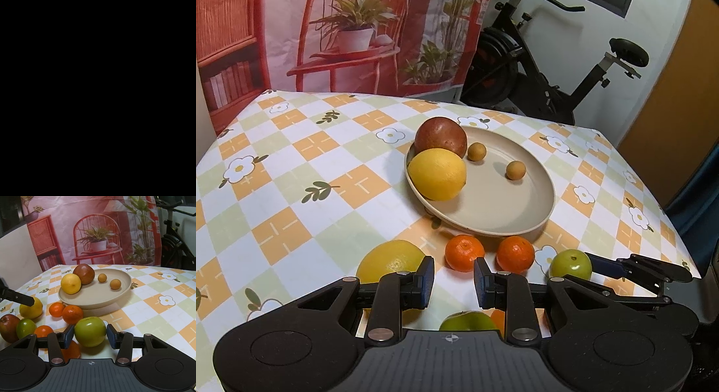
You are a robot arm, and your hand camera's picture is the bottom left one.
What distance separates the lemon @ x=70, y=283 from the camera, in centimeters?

27.9 centimeters

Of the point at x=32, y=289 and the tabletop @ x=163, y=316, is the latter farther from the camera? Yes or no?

No

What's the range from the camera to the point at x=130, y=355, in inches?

2.4 inches

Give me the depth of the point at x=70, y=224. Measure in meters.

0.752 meters

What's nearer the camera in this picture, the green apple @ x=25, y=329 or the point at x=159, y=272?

The green apple @ x=25, y=329

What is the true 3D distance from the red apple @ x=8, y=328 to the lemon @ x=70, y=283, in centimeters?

18.3 centimeters

